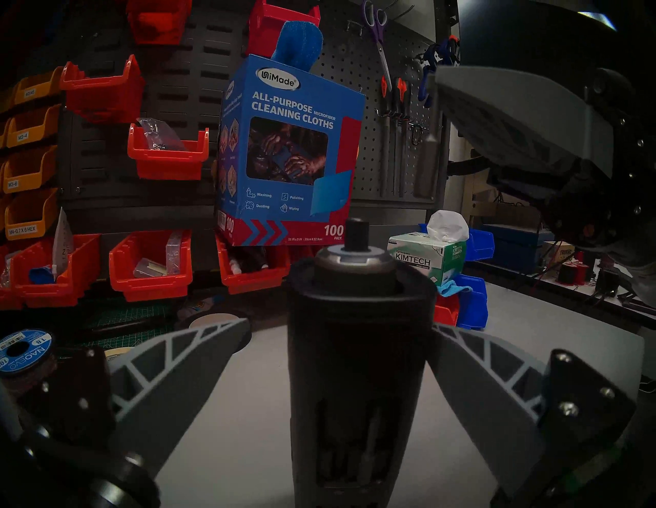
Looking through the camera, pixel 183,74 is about 15.7 inches away.
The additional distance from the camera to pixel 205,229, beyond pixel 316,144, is 5.9 inches.
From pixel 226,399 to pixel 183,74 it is 21.3 inches.
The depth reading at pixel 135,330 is 14.5 inches.
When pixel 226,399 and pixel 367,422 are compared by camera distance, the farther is pixel 226,399.
